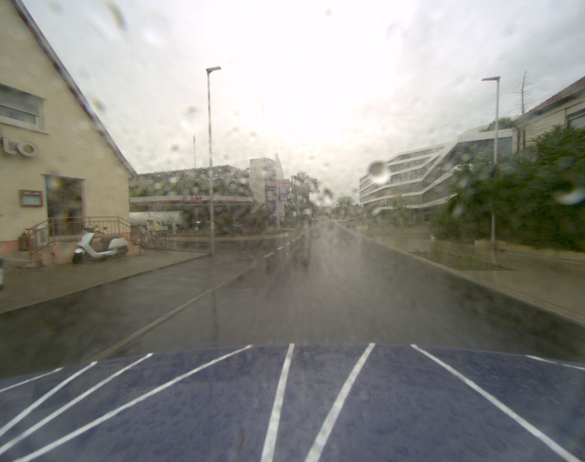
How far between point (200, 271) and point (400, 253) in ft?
29.8

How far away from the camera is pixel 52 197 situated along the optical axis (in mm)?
9373

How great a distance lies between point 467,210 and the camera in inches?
480

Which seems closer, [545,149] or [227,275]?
[227,275]

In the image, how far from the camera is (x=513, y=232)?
32.3ft

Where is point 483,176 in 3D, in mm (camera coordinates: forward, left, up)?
(11318, -9177, 2618)

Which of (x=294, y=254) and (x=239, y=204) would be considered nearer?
(x=294, y=254)

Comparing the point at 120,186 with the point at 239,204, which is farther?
the point at 239,204

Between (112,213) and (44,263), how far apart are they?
11.2ft

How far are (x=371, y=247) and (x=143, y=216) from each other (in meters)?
33.6

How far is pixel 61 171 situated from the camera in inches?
326

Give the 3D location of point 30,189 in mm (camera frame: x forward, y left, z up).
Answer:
(7584, 8392, 1332)

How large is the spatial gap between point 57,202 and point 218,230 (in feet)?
55.2

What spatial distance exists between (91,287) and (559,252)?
1432 cm

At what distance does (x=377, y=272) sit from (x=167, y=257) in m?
8.25

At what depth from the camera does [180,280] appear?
656 cm

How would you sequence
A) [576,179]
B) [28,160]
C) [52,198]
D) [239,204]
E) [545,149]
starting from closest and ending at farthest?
[576,179] → [28,160] → [545,149] → [52,198] → [239,204]

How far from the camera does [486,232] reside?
11995 mm

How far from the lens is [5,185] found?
23.2 feet

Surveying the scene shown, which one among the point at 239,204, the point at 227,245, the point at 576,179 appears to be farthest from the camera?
the point at 239,204

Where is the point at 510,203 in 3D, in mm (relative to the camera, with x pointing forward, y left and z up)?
(9504, -8792, 1120)

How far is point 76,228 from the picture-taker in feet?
29.7

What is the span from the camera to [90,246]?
7821mm
